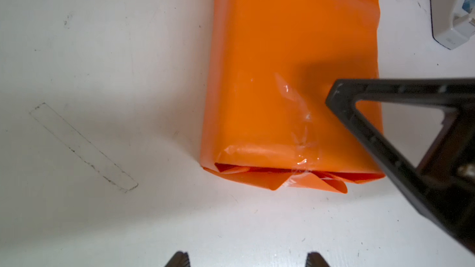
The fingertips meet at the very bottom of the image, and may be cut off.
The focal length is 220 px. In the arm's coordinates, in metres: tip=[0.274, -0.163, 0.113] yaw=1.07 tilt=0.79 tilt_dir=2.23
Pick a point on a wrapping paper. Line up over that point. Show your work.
Wrapping paper: pixel (292, 32)
Going straight down, the gripper lands at: (204, 232)
Gap right in the picture ≈ 0.047 m
Gap up in the picture ≈ 0.144 m
Picture right, in the arm's axes = (cos(yaw), sin(yaw)) = (cos(1.07), sin(1.07)) = (0.480, 0.877)
Picture up, in the arm's axes = (-sin(yaw), cos(yaw)) = (-0.877, 0.480)
Move = gap right × picture right + gap up × picture up = 0.047 × (0.480, 0.877) + 0.144 × (-0.877, 0.480) = (-0.104, 0.110) m
New position = tip + move = (0.274, -0.163) + (-0.104, 0.110) = (0.170, -0.053) m
Length of the move = √((-0.104)² + 0.110²) = 0.151 m
Lined up to begin with (within 0.02 m)? 0.151 ≥ 0.02, so no
